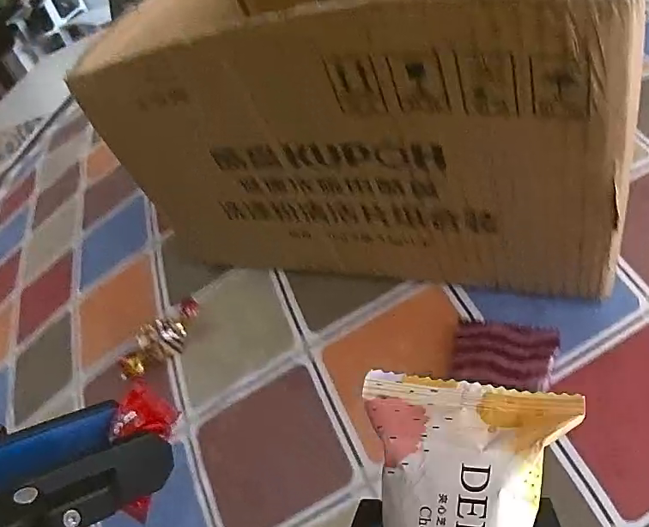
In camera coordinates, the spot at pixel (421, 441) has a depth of 9.8 centimetres.
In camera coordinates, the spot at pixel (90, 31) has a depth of 186.3 centimetres.
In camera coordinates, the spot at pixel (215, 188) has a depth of 24.5 centimetres.
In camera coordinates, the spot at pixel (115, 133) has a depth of 23.5 centimetres.
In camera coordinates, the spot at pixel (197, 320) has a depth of 30.0 centimetres.
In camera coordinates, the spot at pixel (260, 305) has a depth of 28.8 centimetres.
